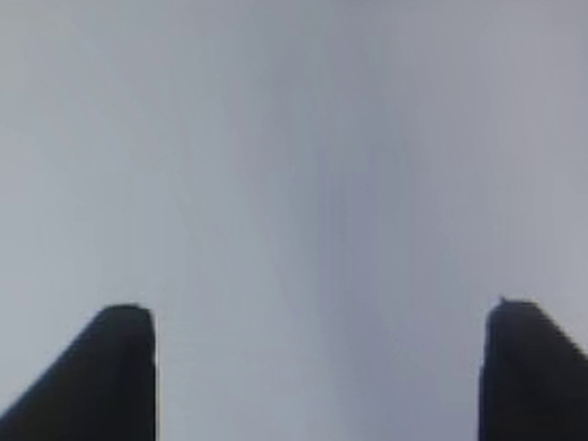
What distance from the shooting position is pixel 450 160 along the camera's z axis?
1.102ft

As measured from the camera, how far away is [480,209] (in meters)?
0.338

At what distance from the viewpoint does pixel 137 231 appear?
0.329 m

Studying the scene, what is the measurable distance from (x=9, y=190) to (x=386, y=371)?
13.1 cm

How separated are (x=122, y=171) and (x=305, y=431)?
0.326 ft

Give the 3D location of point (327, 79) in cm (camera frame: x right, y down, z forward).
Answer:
(1.1, -4.5, 33.1)

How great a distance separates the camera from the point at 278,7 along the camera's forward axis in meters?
0.328

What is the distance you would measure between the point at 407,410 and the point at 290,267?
5.8 cm

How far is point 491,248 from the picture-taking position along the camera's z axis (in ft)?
1.110

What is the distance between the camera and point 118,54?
0.325m

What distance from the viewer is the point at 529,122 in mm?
337

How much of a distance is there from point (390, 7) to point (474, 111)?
0.043 meters

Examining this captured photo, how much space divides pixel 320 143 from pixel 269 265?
0.042m

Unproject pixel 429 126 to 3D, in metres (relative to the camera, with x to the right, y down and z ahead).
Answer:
(0.043, -0.030, 0.335)

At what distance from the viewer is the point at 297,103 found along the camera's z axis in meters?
0.331

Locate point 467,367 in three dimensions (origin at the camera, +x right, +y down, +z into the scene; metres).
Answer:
(0.055, 0.046, 0.340)

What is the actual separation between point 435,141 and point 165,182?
0.286 ft

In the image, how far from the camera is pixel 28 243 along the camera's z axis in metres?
0.327
